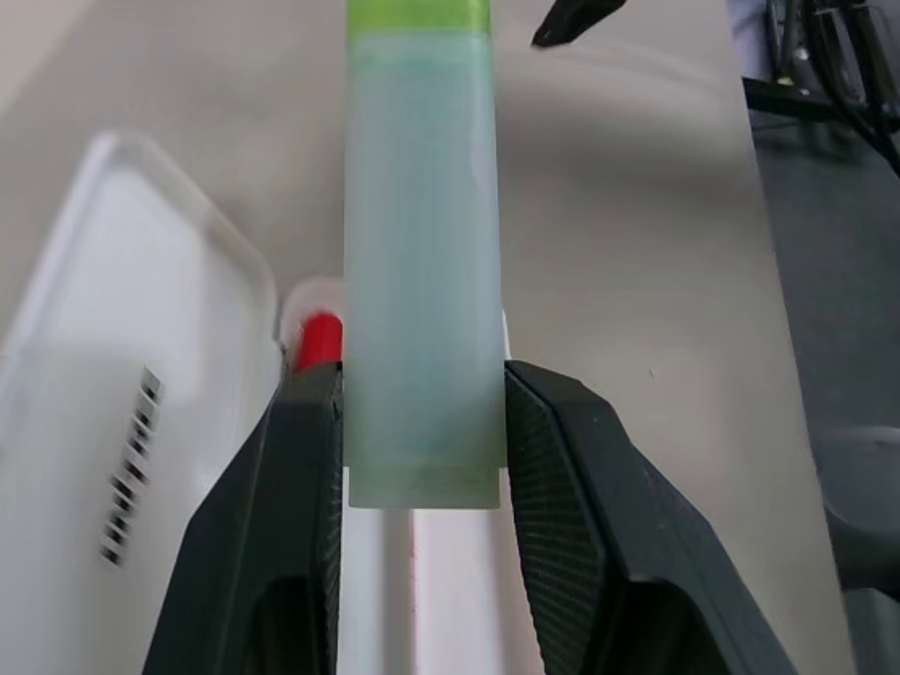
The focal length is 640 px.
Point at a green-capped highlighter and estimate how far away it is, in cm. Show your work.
Pixel: (424, 336)
Opposite edges: (346, 225), (498, 225)
Size in the image = 498 - 346 = 152 px
Actual size: about 2.3 cm
Distance from the camera = focal length * actual size / size in the image = 640 * 2.3 / 152 = 9.7 cm
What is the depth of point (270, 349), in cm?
23.0
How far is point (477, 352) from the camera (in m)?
0.092
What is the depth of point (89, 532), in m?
0.149
